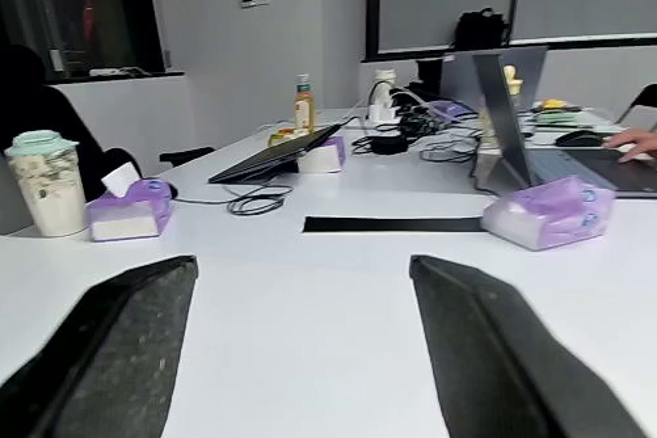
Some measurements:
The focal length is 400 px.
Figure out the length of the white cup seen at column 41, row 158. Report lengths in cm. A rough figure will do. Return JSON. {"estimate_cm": 16}
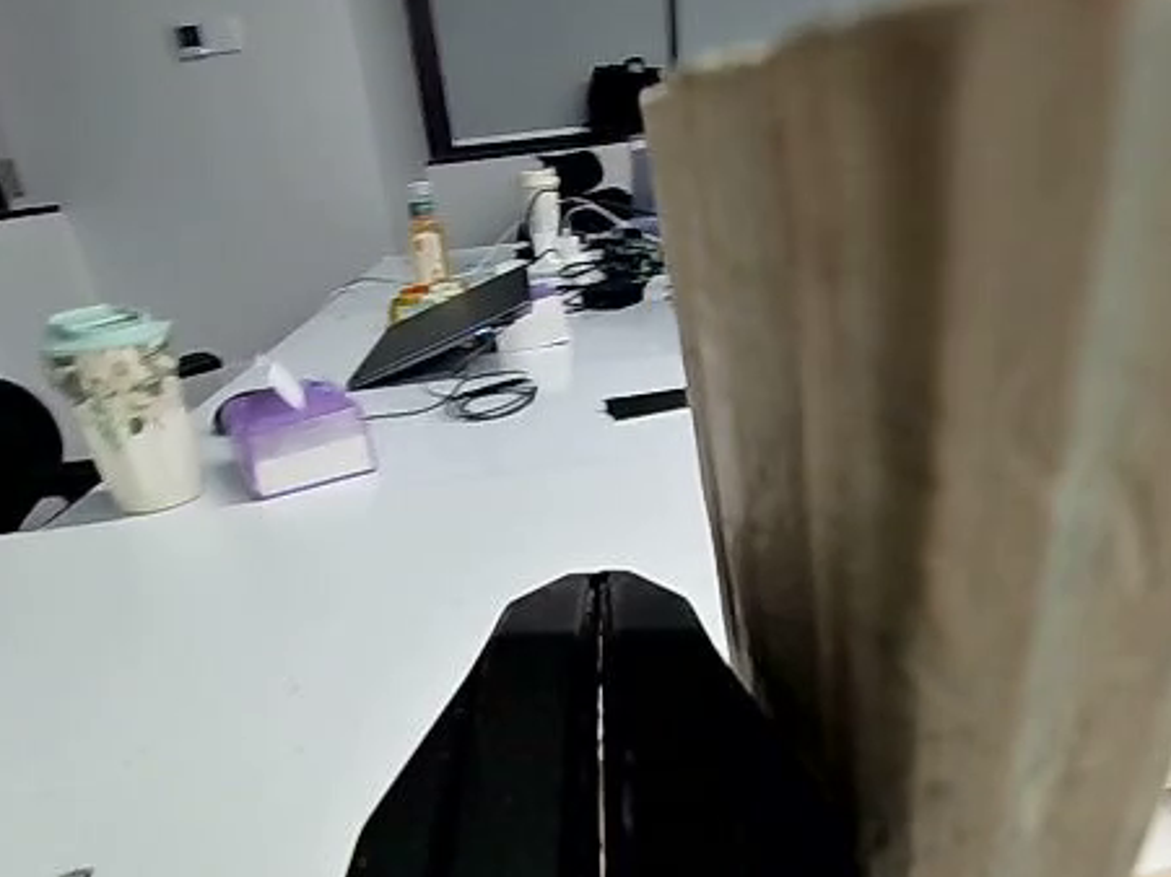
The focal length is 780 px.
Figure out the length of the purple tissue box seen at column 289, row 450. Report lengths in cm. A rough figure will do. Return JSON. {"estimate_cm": 10}
